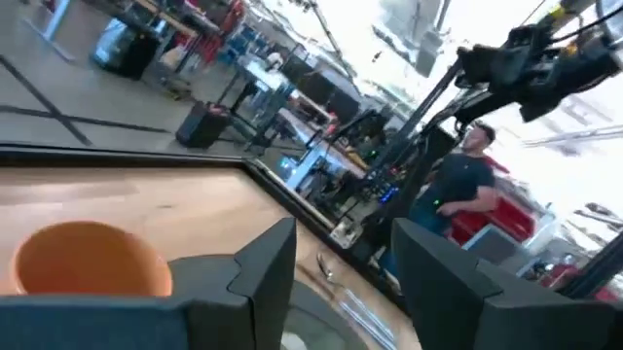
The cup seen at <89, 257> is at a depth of 0.20 m.
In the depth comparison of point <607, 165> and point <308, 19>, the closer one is point <607, 165>.
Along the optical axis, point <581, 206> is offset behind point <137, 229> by 3.17 m.
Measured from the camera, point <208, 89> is 4.38 m away.
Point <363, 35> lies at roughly 4.23 m from the camera.
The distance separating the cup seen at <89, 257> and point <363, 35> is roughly 4.56 m.
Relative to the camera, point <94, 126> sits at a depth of 2.13 m.
